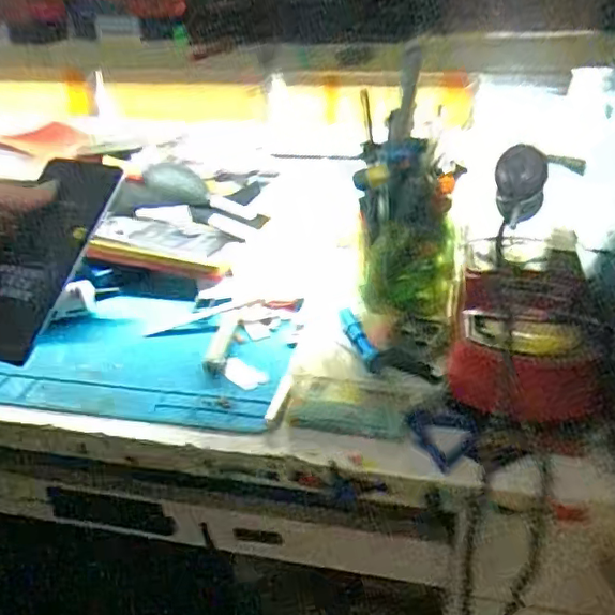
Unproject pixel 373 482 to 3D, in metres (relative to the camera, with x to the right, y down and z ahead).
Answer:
(0.041, 0.110, 0.389)

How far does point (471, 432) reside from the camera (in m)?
0.401

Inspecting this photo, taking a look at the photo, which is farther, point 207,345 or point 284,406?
point 207,345

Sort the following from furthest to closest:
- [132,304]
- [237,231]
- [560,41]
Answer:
[237,231]
[132,304]
[560,41]

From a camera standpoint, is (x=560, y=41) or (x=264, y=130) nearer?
(x=560, y=41)

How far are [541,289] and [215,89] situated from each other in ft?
1.087

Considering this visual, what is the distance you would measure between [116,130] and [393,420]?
0.458 meters

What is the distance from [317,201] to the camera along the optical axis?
0.686m

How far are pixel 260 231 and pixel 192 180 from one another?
14.0 centimetres

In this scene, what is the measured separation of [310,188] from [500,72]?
28.1 centimetres

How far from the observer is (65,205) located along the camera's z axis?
0.417 m

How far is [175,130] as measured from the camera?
678 mm

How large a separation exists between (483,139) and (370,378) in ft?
0.787

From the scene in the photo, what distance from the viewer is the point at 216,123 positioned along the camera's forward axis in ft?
1.965

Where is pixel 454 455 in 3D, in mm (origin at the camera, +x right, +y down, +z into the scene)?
(94, 95, 395)

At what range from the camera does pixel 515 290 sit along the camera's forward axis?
0.459 meters

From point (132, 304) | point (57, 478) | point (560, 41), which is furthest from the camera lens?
point (132, 304)

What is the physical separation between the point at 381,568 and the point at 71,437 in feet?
0.846

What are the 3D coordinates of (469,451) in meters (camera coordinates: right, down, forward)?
(0.103, 0.092, 0.394)

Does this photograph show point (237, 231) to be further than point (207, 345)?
Yes

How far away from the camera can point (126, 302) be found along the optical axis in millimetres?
573

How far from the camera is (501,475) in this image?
38.1cm

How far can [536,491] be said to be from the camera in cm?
37.0
